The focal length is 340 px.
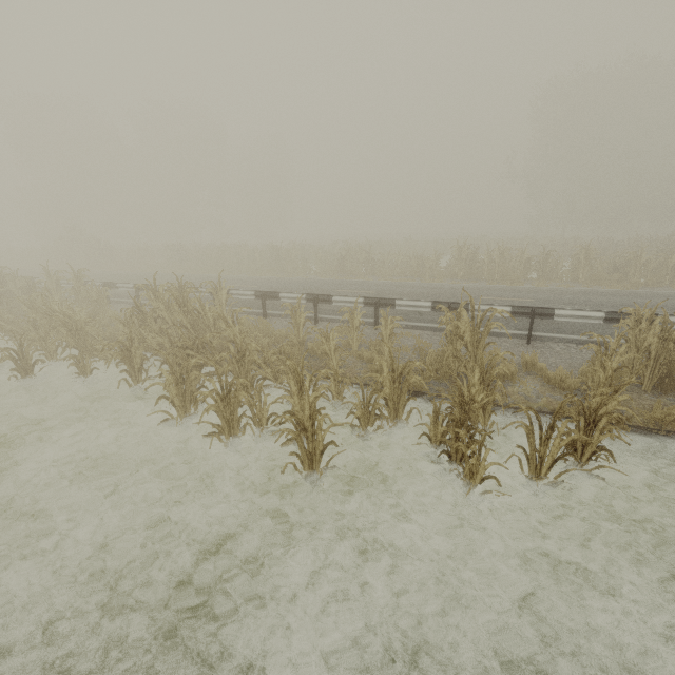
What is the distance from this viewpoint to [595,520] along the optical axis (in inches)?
180

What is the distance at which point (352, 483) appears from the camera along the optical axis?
17.5 feet

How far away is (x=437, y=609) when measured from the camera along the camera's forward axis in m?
3.58

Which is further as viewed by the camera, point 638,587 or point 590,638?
point 638,587

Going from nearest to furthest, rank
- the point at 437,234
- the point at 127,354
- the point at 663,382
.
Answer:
the point at 663,382 < the point at 127,354 < the point at 437,234

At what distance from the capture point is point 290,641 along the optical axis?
3340 millimetres

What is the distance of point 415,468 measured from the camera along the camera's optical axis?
561 cm

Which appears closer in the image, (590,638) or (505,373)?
(590,638)

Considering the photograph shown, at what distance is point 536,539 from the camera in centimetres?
432

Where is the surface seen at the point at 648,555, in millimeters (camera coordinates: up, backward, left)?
(-2632, -4078, -3753)

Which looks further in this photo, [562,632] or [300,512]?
[300,512]

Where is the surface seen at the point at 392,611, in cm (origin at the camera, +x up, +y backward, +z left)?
(-290, -358, -59)

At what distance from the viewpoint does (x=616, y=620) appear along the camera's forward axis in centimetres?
343

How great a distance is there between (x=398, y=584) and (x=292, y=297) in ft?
28.5

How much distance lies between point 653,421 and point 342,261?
17175 millimetres

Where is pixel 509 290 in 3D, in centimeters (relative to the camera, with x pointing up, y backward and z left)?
(193, -1388, -709)

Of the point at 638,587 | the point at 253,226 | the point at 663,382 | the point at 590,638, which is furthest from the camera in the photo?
the point at 253,226

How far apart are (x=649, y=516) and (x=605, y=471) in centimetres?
80
